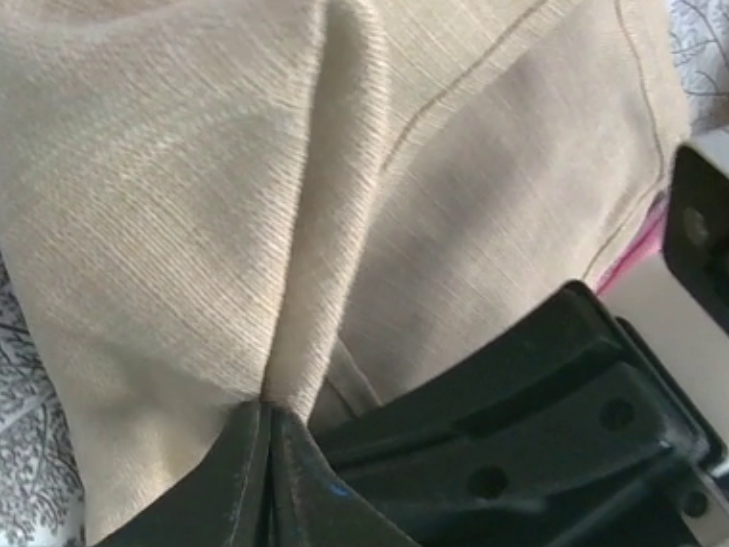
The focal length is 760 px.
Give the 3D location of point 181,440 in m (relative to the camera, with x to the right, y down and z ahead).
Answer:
(-0.037, 0.033, 0.145)

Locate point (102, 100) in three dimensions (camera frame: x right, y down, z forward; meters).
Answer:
(-0.036, -0.024, 0.103)

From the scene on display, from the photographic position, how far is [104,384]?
0.14 m

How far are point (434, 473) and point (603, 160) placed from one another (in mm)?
161

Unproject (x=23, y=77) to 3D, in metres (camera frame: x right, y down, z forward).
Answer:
(-0.047, -0.027, 0.102)

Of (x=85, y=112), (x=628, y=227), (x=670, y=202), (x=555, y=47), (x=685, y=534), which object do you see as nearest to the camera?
(x=85, y=112)

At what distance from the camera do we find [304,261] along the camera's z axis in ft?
0.41

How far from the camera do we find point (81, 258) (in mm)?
114

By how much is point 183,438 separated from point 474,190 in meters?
0.13

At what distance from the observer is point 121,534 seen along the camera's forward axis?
0.08m

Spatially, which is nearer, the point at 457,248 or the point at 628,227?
the point at 457,248

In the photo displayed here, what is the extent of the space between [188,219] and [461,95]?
0.11 meters

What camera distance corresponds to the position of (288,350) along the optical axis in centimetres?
13.1

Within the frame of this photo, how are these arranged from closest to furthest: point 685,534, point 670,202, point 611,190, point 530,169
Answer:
point 685,534, point 670,202, point 530,169, point 611,190

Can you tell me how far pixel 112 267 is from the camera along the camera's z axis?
0.12 m

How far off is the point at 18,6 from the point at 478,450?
136mm

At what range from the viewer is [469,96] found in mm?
202

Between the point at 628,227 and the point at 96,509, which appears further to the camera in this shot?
the point at 628,227

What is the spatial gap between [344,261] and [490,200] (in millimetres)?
130

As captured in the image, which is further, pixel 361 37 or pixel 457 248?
pixel 457 248

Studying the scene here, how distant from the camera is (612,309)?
217 millimetres

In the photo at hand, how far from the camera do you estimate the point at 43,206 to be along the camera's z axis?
11.0 cm

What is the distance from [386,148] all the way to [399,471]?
0.08 meters
